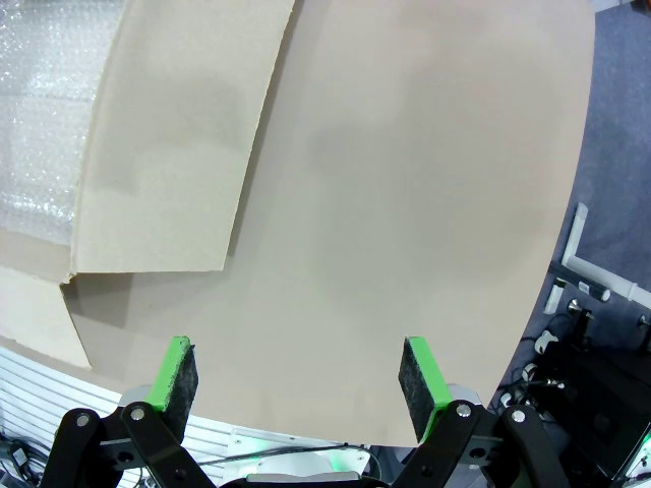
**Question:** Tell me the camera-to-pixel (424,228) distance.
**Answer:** roughly 33.6 centimetres

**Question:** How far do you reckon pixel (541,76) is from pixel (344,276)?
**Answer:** roughly 29.2 centimetres

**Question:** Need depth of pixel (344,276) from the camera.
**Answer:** roughly 33.9 centimetres

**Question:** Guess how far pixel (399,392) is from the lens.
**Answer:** roughly 38.1 centimetres

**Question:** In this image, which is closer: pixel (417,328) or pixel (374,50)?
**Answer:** pixel (374,50)

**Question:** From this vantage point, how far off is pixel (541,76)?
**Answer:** roughly 30.8 centimetres

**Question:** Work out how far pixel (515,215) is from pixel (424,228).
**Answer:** roughly 10.1 centimetres

